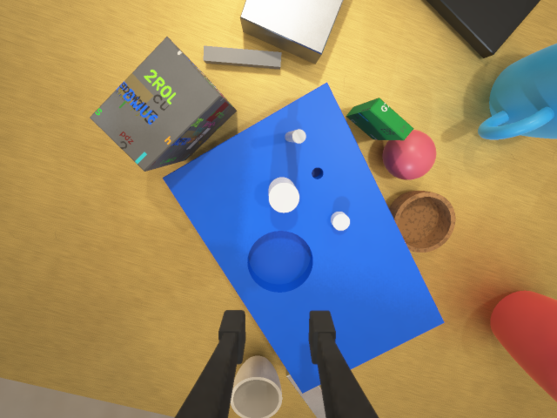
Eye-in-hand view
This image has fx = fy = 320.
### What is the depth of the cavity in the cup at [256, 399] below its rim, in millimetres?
about 39 millimetres

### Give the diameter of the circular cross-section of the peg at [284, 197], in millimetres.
about 19 millimetres

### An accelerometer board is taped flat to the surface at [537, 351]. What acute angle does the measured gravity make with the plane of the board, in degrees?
about 2 degrees

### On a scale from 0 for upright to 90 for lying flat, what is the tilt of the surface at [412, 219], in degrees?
about 90 degrees

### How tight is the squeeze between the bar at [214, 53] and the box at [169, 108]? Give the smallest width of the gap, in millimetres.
about 8 millimetres

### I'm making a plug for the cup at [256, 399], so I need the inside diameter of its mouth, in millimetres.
about 43 millimetres

